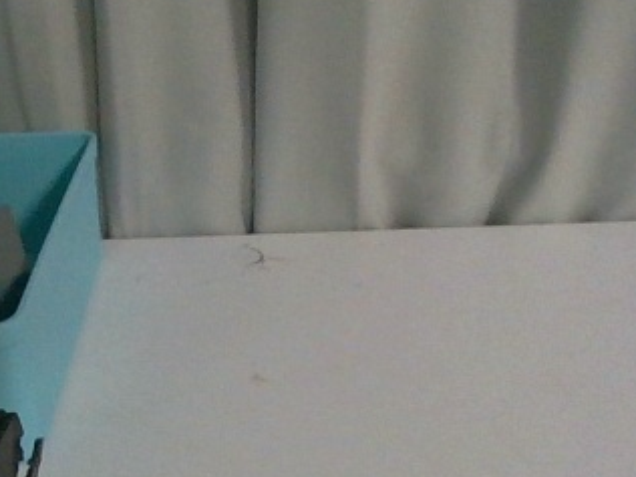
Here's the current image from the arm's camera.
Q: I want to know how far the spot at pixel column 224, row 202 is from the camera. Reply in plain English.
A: The spot at pixel column 224, row 202 lies at roughly 0.632m from the camera.
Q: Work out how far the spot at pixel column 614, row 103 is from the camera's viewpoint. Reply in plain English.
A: In this image, the depth of the spot at pixel column 614, row 103 is roughly 0.613m.
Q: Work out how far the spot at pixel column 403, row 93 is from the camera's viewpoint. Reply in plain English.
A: The picture puts the spot at pixel column 403, row 93 at a depth of 0.600m.
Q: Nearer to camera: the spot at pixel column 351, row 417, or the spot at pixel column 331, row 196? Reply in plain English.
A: Weighing the spot at pixel column 351, row 417 against the spot at pixel column 331, row 196 for camera distance, the nearer is the spot at pixel column 351, row 417.
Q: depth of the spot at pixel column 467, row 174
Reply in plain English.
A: The spot at pixel column 467, row 174 is at a depth of 0.641m.
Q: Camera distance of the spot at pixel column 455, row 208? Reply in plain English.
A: The spot at pixel column 455, row 208 has a depth from the camera of 0.659m.
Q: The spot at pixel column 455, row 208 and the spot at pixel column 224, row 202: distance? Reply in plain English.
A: The direct distance between the spot at pixel column 455, row 208 and the spot at pixel column 224, row 202 works out to 0.187m.
